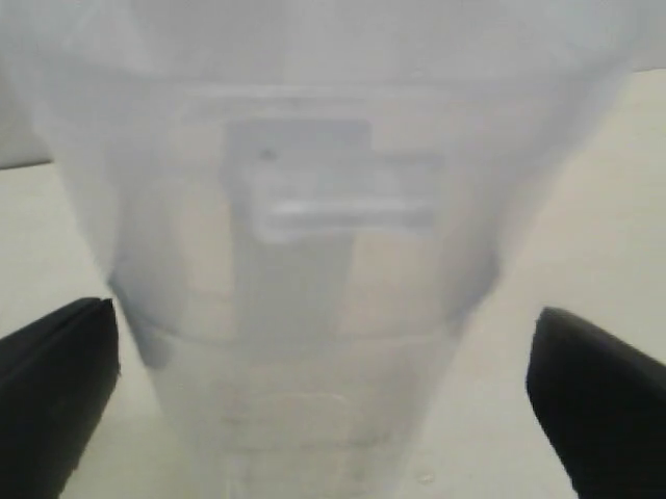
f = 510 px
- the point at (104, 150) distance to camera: 0.316 m
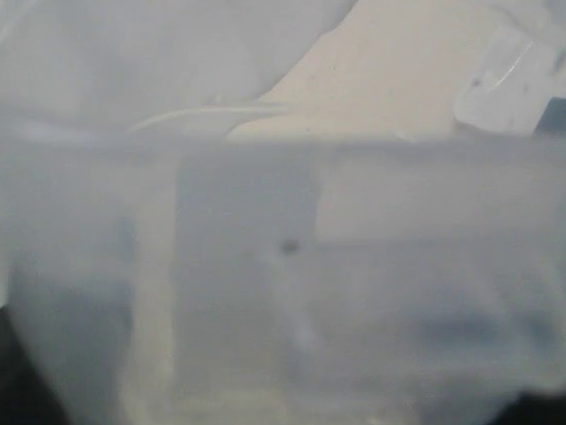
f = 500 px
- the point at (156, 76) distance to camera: 0.432 m
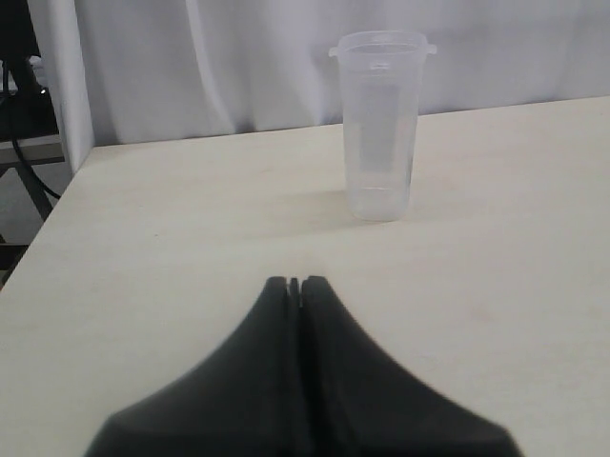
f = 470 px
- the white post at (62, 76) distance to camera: 0.582 m
